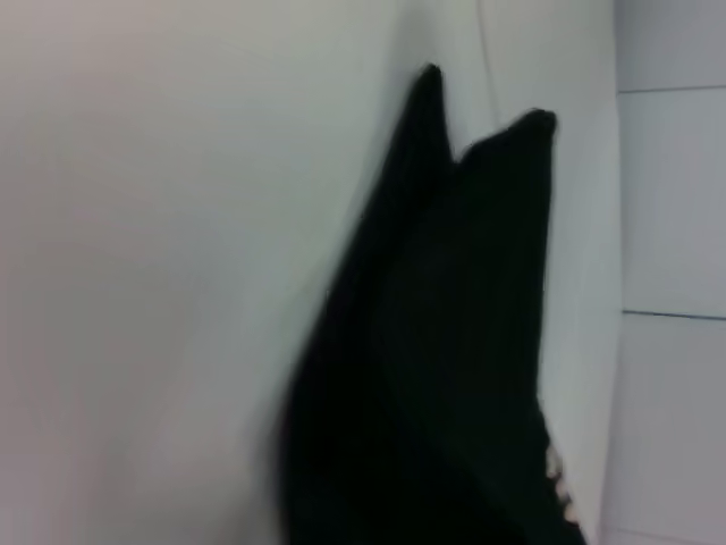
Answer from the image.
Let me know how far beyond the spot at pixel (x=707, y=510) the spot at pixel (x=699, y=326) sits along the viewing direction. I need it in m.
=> 0.183 m
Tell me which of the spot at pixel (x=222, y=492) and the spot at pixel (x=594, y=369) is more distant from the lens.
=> the spot at pixel (x=594, y=369)
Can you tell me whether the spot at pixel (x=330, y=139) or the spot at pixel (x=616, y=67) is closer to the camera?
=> the spot at pixel (x=330, y=139)
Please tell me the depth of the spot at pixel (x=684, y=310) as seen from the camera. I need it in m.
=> 1.132 m
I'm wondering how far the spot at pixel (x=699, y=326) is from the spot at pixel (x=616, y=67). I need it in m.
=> 0.446 m
